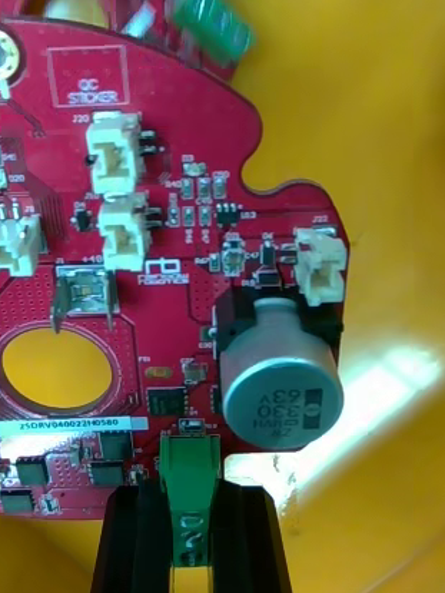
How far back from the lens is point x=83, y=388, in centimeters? 14.8cm.
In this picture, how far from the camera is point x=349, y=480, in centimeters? 17.2cm.
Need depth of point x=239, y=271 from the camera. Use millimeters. 98mm.
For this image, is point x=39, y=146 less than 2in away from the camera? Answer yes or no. No.
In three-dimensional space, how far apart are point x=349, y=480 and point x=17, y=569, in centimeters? 9.6cm.
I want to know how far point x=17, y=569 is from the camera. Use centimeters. 15.8cm.
